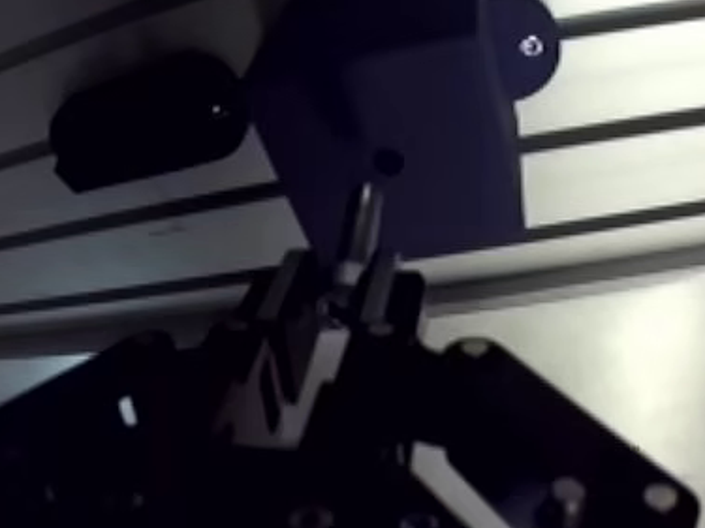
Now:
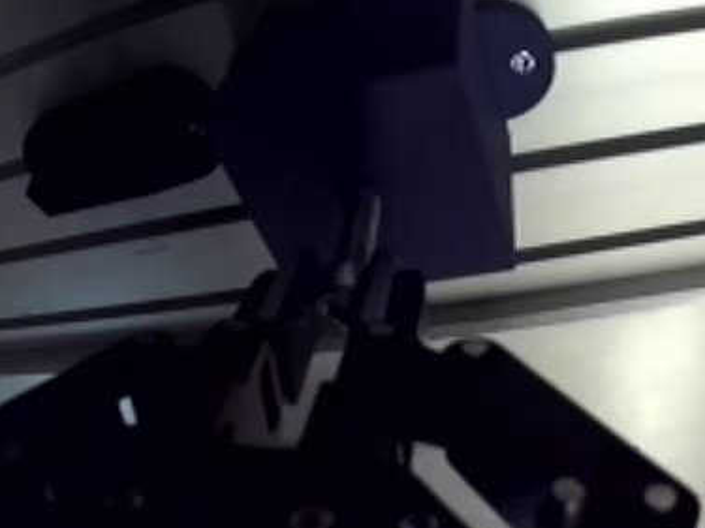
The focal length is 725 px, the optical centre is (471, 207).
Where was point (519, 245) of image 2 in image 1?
[527, 223]
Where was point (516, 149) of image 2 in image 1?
[523, 130]
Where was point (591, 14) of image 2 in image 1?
[594, 3]
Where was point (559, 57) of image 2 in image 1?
[564, 44]
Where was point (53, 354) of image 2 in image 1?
[67, 336]
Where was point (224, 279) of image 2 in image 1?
[247, 258]
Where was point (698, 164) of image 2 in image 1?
[692, 147]
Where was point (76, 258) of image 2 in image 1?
[95, 239]
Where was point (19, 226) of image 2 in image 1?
[40, 207]
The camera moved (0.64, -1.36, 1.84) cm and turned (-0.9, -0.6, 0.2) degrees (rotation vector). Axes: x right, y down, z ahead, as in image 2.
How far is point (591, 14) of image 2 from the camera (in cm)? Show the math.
In image 1: (594, 3)
Lens distortion: too large to triangulate
Estimated depth ≈ 24.1 cm
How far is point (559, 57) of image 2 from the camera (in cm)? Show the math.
In image 1: (564, 44)
Lens distortion: small
Corrected for the turn = (564, 44) rotated by (0.9, 0.6, -0.2) degrees = (571, 31)
Parallax in y = 31 - 57 = -26 px
Pixels from centre = 31 - 207 = -176 px
Depth = (focal length · move down - pixels from centre · move ahead) / parallax = (725 · (-1.36) - (-176) · 1.84) / (-26) = (-986 - (-323.84)) / (-26) = -662.16 / (-26) = 25.5 cm
